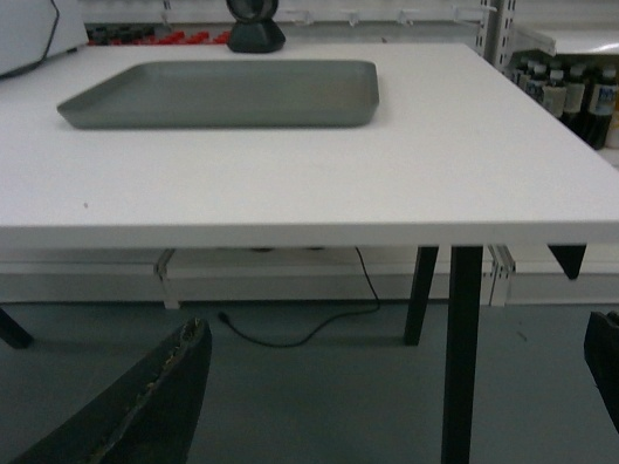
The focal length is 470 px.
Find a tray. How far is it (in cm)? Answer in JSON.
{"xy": [344, 81], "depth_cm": 66.0}
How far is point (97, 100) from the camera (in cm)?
57.3
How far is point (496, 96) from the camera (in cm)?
60.6
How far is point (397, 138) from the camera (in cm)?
47.6
